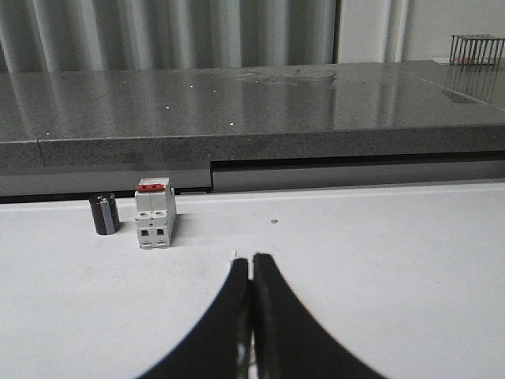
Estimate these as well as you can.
The small dark cylinder: how long?
Answer:
0.052 m
